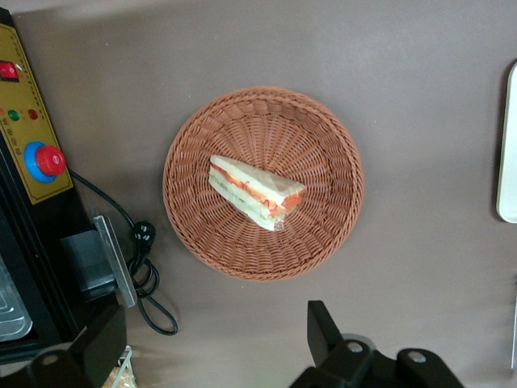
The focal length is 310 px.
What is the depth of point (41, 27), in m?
0.45
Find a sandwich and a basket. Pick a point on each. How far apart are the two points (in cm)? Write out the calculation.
Sandwich: pixel (255, 191), depth ≈ 41.1 cm
Basket: pixel (322, 234), depth ≈ 50.4 cm
Offset across the image ≈ 12.5 cm
Depth offset = 50.4 - 41.1 = 9.3 cm
Distance = √(offset across the image² + depth offset²) = √(12.5² + 9.3²) = 15.6 cm
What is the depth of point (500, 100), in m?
0.48
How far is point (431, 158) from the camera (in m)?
0.50
